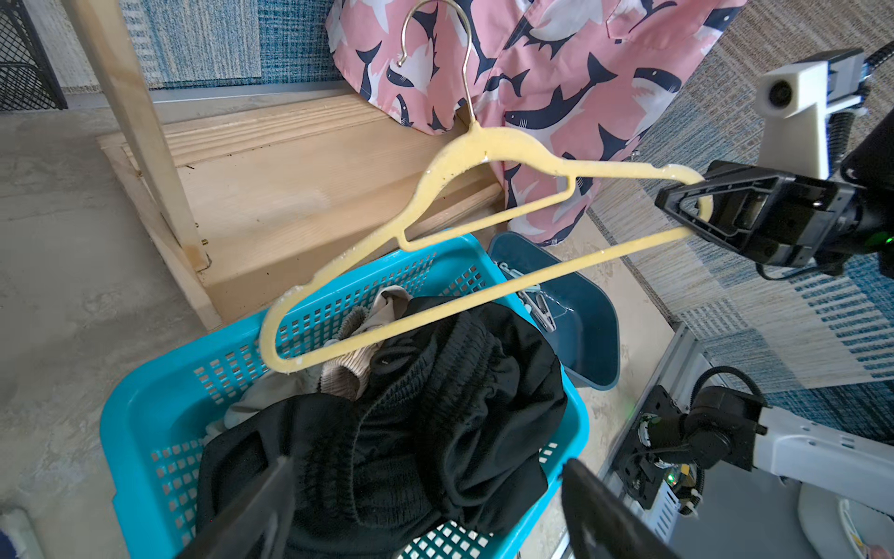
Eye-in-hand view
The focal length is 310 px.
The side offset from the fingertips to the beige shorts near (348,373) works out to 7.1 centimeters left.
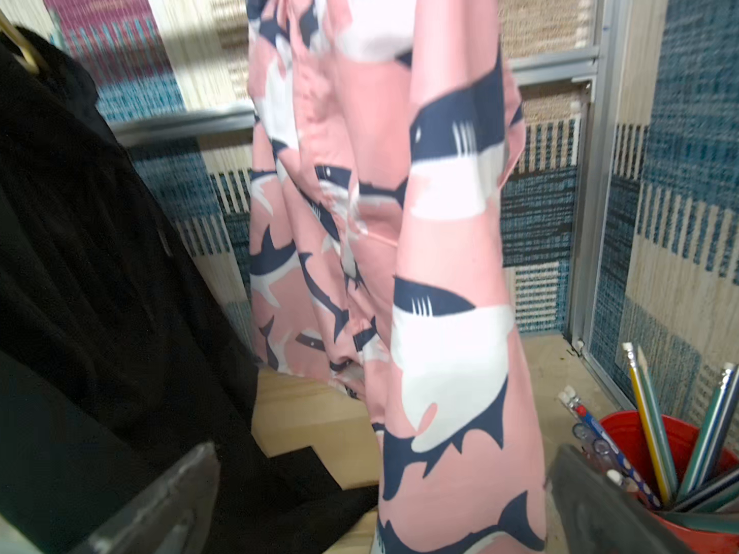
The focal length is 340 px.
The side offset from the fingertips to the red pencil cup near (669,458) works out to 22.0 centimeters right.
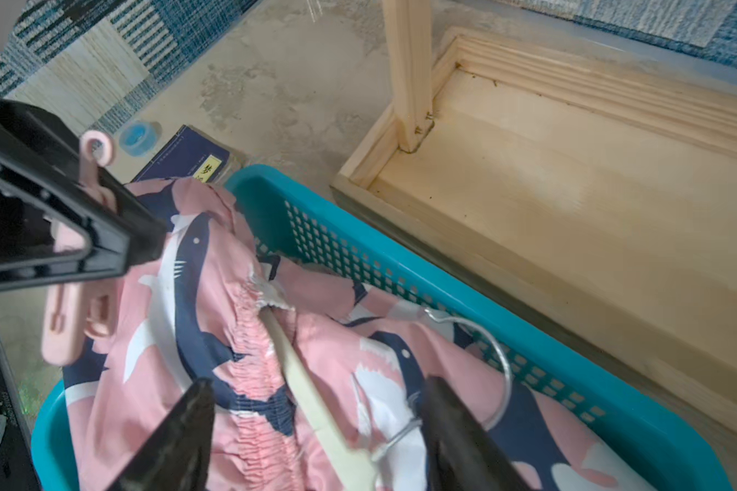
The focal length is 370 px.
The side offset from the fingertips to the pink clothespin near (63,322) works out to 9.5 centimeters left.
